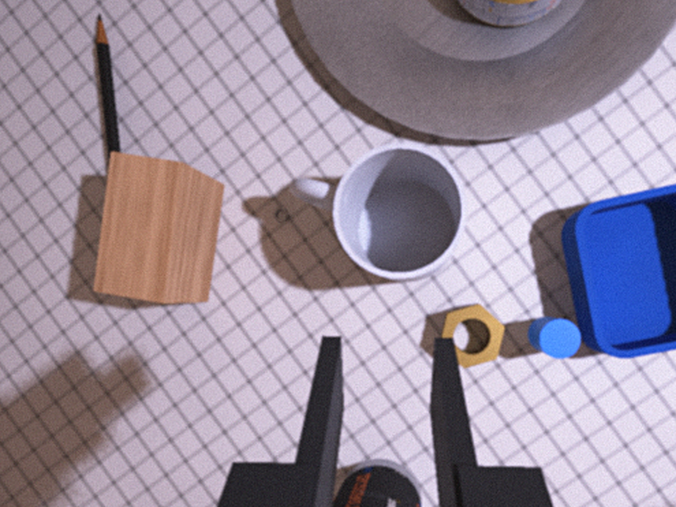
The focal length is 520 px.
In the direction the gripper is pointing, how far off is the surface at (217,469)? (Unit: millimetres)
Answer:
about 162 millimeters
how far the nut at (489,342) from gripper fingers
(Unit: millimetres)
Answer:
about 215 millimeters
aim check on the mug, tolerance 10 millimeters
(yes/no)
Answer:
no
